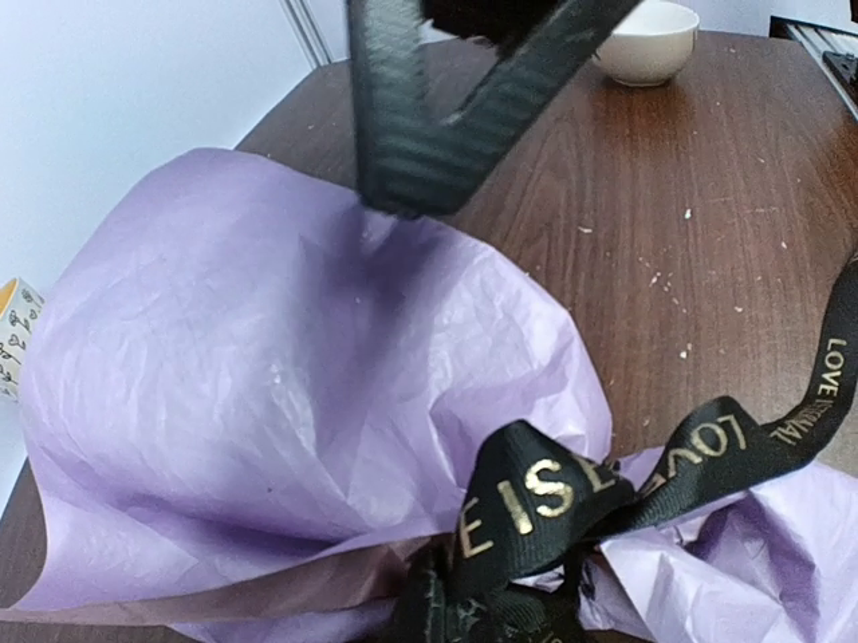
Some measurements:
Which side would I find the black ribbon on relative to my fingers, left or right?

Right

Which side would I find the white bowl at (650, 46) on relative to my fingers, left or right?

Right

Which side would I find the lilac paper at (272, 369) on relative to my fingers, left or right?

Left

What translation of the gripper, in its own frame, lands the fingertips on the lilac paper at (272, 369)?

0.045 m left, 0.033 m up, 0.034 m forward

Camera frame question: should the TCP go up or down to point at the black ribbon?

Up

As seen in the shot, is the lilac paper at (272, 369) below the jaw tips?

No

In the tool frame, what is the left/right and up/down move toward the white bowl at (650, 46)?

0.168 m right, 0.183 m up

